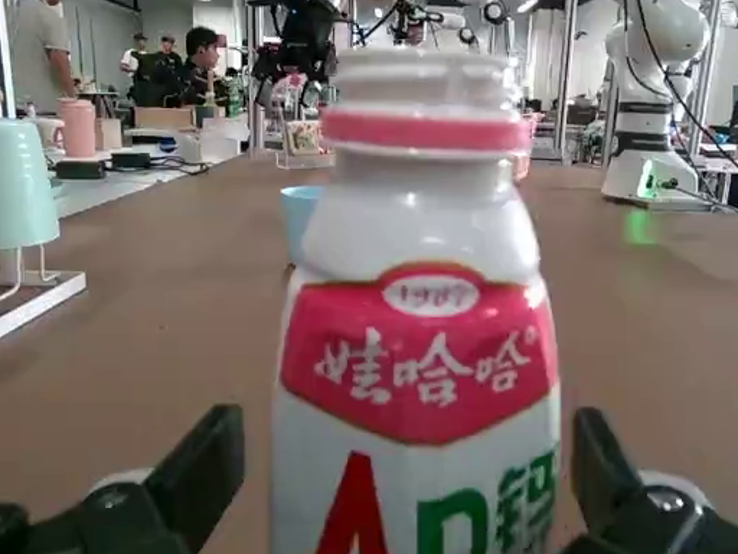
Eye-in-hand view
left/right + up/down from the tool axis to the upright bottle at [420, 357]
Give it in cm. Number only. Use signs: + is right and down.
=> [0.6, -3.9]
